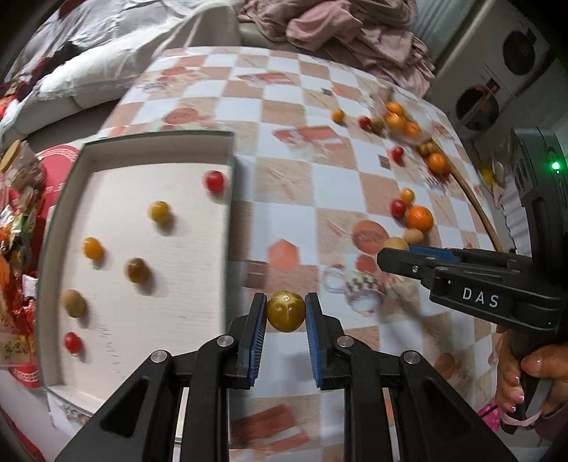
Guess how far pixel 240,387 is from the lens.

around 6.7 centimetres

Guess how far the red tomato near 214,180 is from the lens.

around 19.9 centimetres

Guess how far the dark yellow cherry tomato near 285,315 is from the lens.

around 11.0 centimetres

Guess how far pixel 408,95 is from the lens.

around 41.2 centimetres

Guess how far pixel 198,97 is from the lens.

around 26.6 centimetres

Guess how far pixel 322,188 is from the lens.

around 24.4 centimetres

